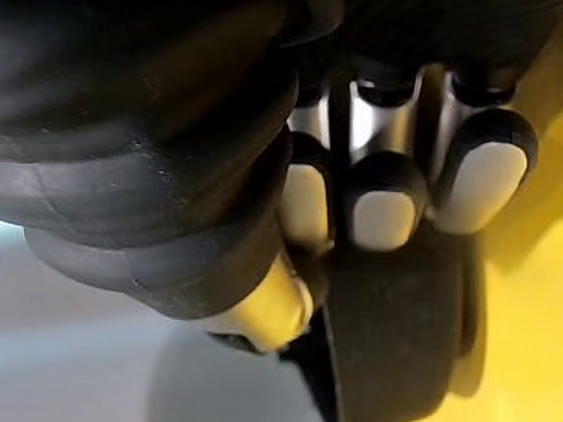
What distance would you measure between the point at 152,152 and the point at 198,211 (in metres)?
0.01

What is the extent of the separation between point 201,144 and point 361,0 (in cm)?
4.3

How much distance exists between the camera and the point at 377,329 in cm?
15.0

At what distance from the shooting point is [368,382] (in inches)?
6.23

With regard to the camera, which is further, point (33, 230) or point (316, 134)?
point (316, 134)

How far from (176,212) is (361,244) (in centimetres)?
6.7

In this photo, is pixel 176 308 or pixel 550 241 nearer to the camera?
pixel 176 308

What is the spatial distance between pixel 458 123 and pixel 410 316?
74mm

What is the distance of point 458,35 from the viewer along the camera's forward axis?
8.8 cm

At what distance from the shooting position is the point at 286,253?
0.380ft

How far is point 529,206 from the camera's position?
0.473 ft

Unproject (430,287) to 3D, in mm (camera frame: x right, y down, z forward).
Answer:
(51, 26, 150)

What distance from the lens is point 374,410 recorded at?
0.17 metres

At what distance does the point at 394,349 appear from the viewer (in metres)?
0.15

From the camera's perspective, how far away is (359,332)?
0.488 ft

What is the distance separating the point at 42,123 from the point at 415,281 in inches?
4.85

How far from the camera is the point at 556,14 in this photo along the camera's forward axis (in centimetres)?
8.7

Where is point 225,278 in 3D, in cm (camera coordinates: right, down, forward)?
(-0.9, 1.2, 7.8)

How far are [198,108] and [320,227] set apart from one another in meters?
0.07

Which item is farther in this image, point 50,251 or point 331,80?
point 331,80

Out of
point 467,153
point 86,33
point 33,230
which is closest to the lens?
point 86,33

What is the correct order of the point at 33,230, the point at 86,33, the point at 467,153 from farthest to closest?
the point at 467,153 → the point at 33,230 → the point at 86,33

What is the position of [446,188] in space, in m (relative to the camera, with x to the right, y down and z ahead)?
(0.042, -0.006, 0.112)
